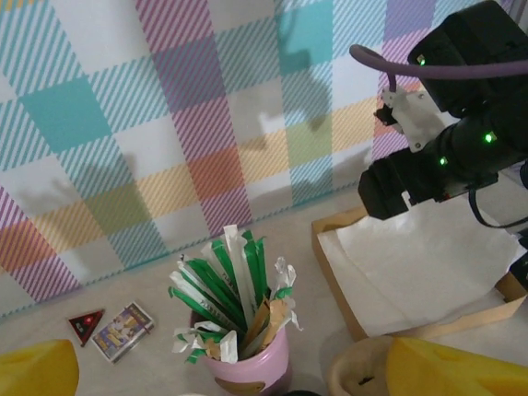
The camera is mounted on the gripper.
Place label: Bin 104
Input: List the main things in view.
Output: In view are a pink cup of green and white packets, a small red triangle, a small printed box, a cardboard tray lined with white paper, a black robot arm, yellow gripper fingers and a checked backdrop.
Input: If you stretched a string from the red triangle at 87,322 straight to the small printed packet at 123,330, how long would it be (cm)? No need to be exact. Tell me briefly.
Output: It's about 8 cm.
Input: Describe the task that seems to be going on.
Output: A robot seems to be handling small items on a tabletop, perhaps picking up or sorting packets, though the exact goal isn't clear.
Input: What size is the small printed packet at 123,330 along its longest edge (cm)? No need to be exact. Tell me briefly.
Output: 9 cm.
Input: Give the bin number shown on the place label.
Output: Bin 104
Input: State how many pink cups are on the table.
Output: There is one pink cup on the table.
